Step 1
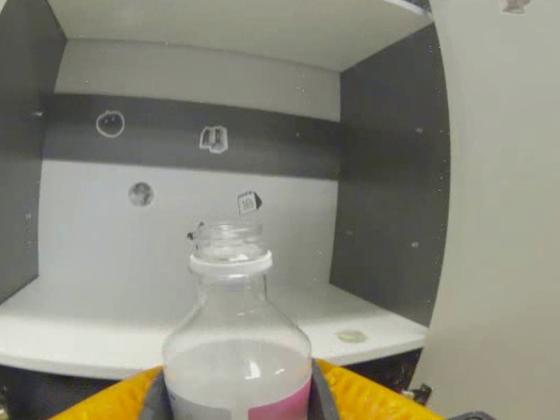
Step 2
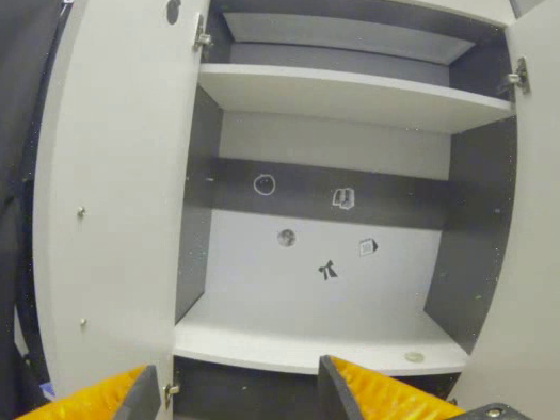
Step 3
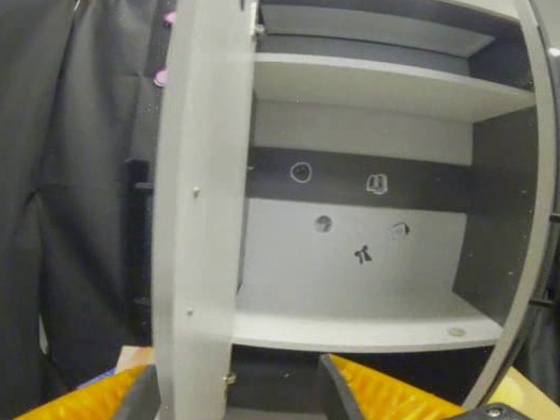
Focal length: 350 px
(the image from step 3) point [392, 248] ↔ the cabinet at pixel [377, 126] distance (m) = 0.273
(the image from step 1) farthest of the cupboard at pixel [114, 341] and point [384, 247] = point [384, 247]
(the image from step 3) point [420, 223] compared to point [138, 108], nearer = point [420, 223]
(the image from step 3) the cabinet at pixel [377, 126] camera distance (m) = 0.622
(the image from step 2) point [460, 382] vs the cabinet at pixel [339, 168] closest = point [460, 382]
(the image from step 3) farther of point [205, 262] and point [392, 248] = point [392, 248]
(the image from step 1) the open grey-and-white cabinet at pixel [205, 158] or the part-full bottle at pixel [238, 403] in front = part-full bottle
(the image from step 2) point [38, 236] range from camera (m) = 0.189
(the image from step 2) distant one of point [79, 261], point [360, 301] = point [360, 301]
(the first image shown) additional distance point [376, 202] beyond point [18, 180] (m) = 0.180
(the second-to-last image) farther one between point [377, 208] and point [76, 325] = point [377, 208]
